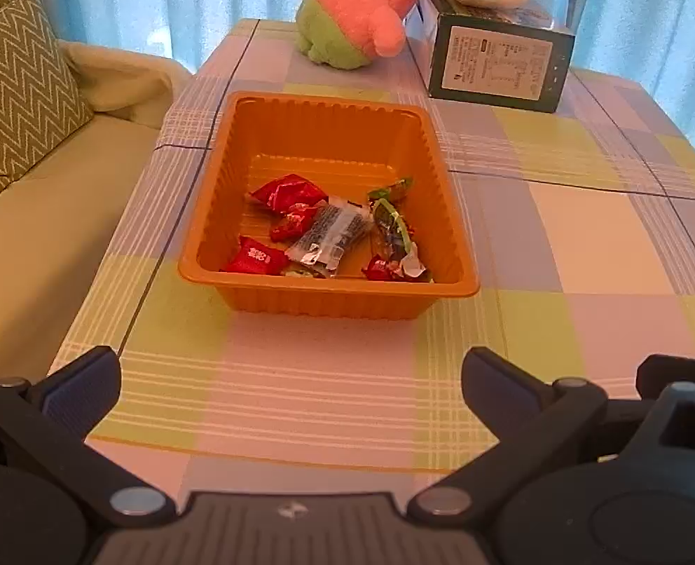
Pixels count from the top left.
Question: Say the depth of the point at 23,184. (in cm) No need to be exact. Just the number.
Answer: 97

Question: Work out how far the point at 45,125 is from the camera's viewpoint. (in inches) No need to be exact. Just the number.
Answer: 40

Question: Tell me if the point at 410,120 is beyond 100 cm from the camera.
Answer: no

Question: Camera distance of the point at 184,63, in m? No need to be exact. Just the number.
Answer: 1.24

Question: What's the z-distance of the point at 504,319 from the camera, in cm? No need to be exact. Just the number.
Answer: 44

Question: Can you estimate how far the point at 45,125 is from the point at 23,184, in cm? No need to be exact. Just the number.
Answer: 16

